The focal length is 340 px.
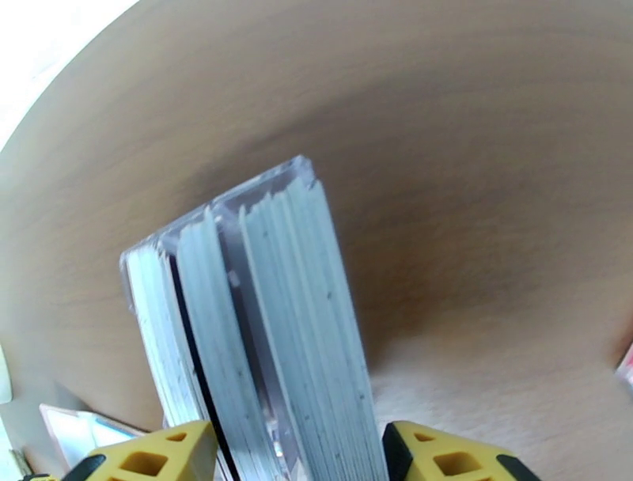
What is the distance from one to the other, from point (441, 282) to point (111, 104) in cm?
25.9

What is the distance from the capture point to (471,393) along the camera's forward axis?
131 mm

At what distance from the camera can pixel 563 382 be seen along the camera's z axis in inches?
4.52

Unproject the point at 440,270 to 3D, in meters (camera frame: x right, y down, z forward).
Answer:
(0.055, 0.004, 0.135)

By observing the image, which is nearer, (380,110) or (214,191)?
(380,110)

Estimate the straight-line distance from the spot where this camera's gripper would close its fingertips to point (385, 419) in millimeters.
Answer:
69

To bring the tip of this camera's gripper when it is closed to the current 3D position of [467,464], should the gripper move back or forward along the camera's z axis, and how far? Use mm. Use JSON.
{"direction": "back", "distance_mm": 25}

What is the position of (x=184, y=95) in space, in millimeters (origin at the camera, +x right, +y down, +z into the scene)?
(-79, -104, 176)

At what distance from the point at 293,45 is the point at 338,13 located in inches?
1.31

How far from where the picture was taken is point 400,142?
0.454ft

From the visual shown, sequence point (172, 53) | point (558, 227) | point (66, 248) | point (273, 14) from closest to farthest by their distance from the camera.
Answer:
1. point (558, 227)
2. point (273, 14)
3. point (172, 53)
4. point (66, 248)

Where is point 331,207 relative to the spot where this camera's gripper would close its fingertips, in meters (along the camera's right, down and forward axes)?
(0.007, -0.073, 0.059)

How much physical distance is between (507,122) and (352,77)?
7.8cm

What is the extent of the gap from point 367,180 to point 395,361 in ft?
0.266

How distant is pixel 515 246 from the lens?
0.123 metres

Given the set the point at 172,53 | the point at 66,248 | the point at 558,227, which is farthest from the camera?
the point at 66,248

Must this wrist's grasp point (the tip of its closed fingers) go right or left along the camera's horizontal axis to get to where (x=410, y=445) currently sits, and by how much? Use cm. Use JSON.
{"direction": "right", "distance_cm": 2.3}

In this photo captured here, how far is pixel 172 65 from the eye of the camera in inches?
7.12

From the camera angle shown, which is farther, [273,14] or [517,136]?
[273,14]

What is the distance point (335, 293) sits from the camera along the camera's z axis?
7.2 centimetres

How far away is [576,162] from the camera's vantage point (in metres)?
0.110

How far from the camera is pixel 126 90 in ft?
0.642

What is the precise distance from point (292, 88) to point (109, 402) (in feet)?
0.841

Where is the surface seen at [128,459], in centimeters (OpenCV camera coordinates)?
(-4.4, 4.8, 6.0)

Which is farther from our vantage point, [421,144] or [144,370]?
[144,370]

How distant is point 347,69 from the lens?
0.474 feet

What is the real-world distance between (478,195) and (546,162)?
1.59 inches
